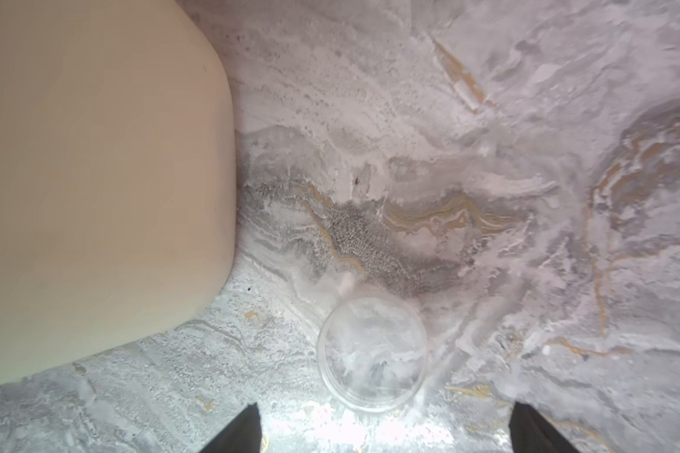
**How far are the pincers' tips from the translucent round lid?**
That's about 8.7 cm.

